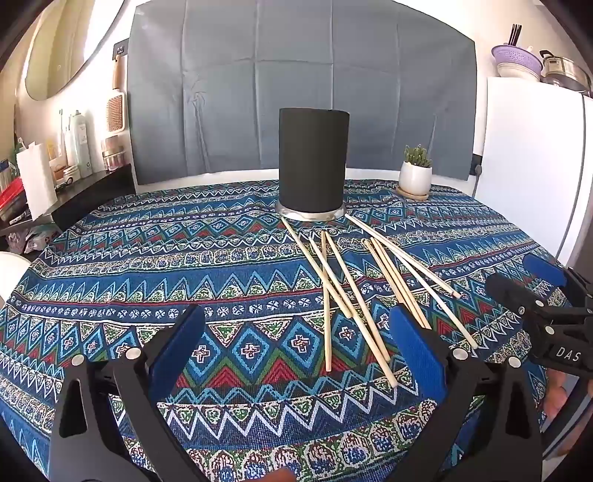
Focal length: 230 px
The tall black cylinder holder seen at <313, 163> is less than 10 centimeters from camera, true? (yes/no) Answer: No
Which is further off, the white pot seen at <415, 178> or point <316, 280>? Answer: white pot seen at <415, 178>
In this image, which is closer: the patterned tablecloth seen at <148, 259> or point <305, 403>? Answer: point <305, 403>
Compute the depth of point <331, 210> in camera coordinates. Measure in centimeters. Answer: 34.5
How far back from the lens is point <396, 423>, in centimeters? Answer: 9.6
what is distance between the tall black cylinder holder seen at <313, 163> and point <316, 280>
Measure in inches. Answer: 6.6
